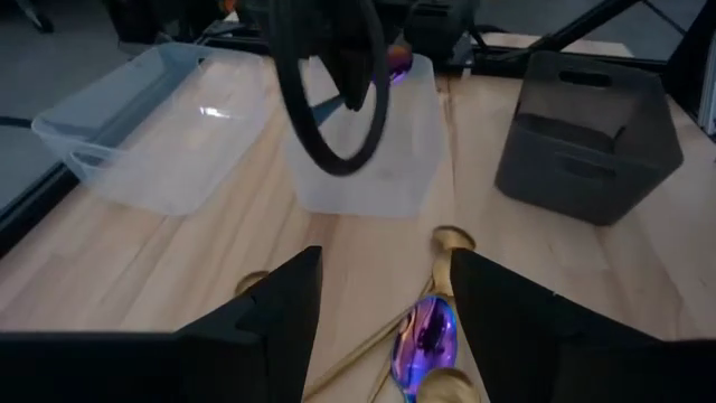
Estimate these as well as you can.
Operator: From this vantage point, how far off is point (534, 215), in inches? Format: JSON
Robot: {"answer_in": 14.3}
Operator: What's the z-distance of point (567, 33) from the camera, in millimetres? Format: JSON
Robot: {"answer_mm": 517}
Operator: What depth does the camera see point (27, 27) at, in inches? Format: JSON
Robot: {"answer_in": 111.5}
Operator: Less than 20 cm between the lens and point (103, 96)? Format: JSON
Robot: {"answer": false}
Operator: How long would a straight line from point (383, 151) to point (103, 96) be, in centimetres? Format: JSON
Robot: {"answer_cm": 30.8}
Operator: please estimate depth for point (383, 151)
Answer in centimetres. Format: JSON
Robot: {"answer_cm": 42.7}
